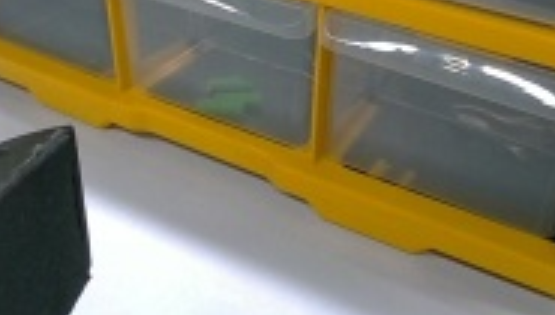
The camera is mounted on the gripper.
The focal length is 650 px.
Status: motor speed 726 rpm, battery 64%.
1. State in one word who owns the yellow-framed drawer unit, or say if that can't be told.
Unknown
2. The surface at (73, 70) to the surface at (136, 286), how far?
Around 0.154 m
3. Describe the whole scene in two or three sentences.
A yellow-framed organizer with clear plastic drawers stands on a white surface. One drawer holds something green, and a drawer to its right seems to have a few small pale orange items in it. A dark, angular object juts into view at the left edge.
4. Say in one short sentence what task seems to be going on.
The gripper may be about to open a drawer or handle something in it, but the photo doesn't make the task certain.
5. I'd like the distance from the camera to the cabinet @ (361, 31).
Around 0.259 m
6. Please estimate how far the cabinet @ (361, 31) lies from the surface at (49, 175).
Around 0.191 m
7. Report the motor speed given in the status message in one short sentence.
The motor speed is 726 rpm.
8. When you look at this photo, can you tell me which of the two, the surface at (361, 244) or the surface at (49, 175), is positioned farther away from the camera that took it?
The surface at (361, 244)
